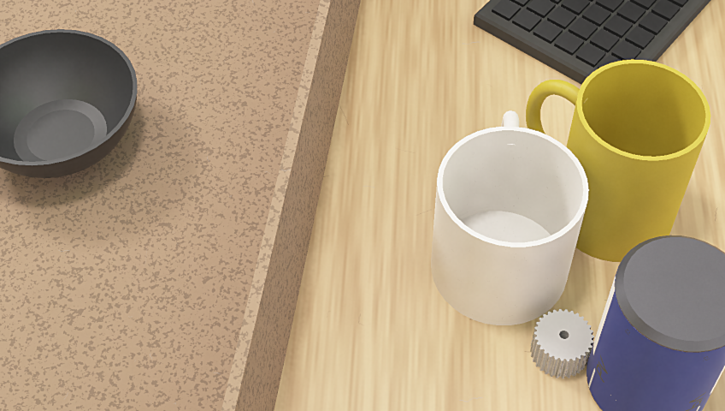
<question>Range to the bowl located at (62, 102)?</question>
<answer>Approximately 83.7 cm</answer>
<question>How far is the mug located at (635, 125) located from the gear located at (562, 343)?</question>
<answer>Approximately 16.4 cm</answer>
<question>Guess how far the mug located at (635, 125) is from the lens.</question>
<answer>Approximately 76.6 cm</answer>
<question>Let me know whether the gear located at (562, 343) is farther from the camera than 50 cm.</question>
<answer>Yes</answer>
<question>Does the surface at (458, 252) fall at a range of less than 100 cm from the camera?</question>
<answer>Yes</answer>
<question>How far is the surface at (45, 164) away from the bowl located at (62, 102)?</question>
<answer>Approximately 10.1 cm</answer>
<question>For this image, determine the depth of the surface at (40, 163).</question>
<answer>Approximately 74.9 cm</answer>
<question>Give me the range from the camera to the surface at (45, 164).</question>
<answer>Approximately 74.9 cm</answer>
